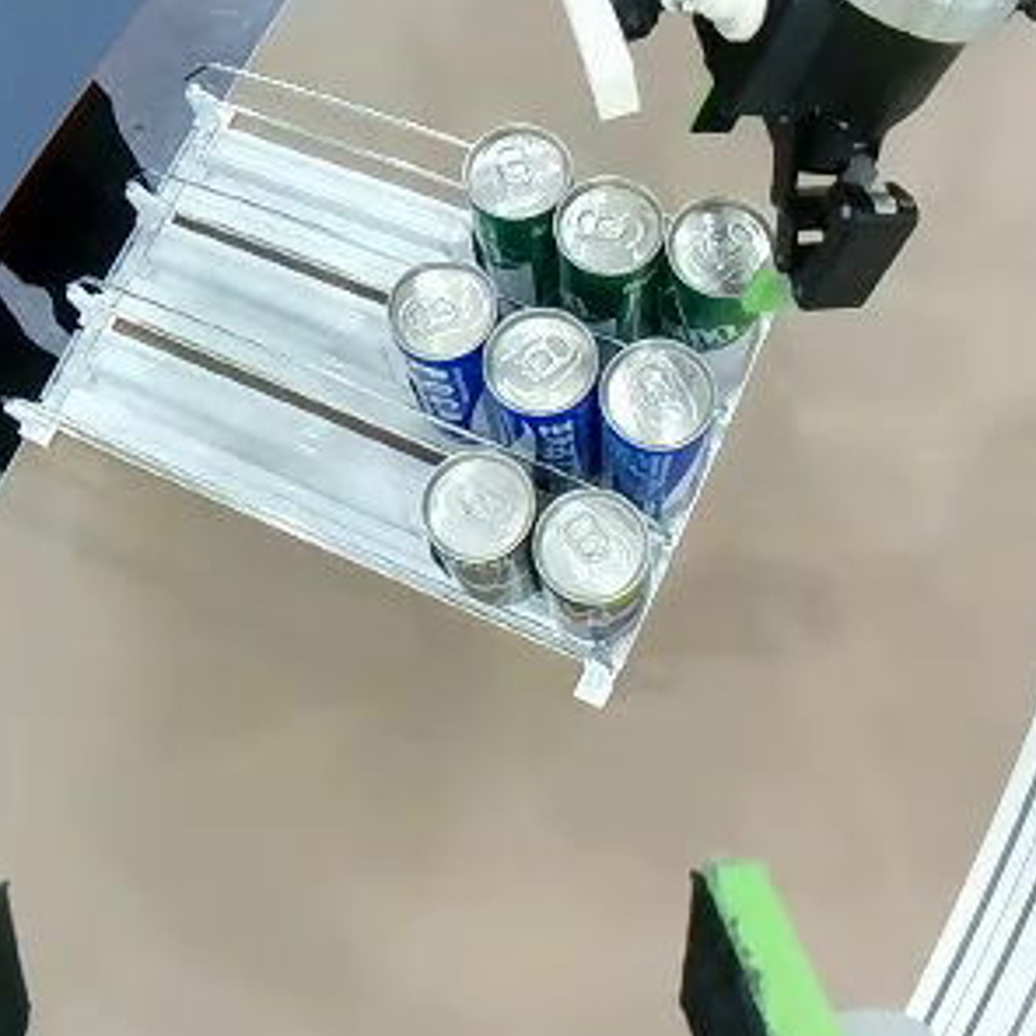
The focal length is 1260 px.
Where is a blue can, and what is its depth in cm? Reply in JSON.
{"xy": [540, 369], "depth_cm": 55.2}
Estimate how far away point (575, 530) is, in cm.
54.6
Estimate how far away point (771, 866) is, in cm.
61.0
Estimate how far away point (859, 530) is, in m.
0.644
